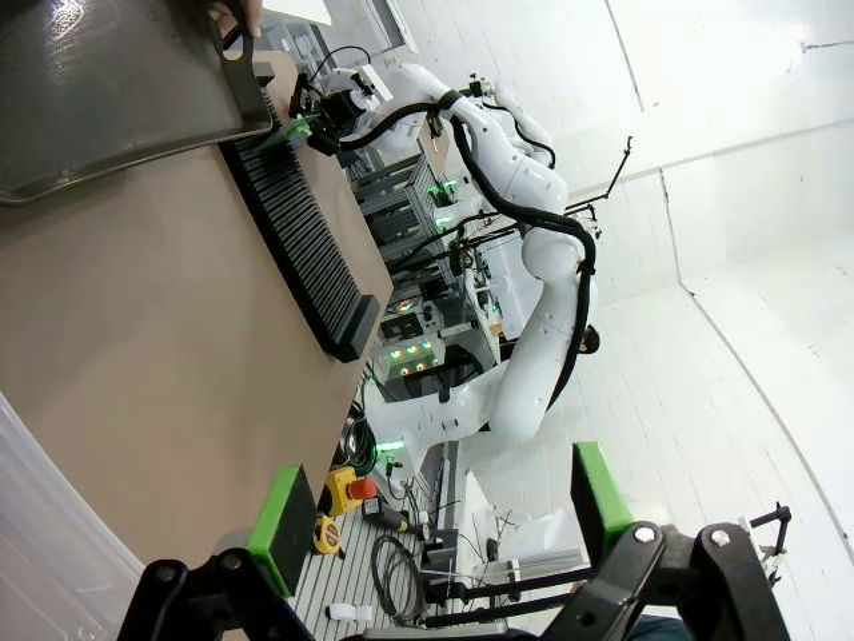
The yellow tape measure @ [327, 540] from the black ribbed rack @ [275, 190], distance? approx 56.4 centimetres
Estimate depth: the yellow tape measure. Around 74.5 centimetres.
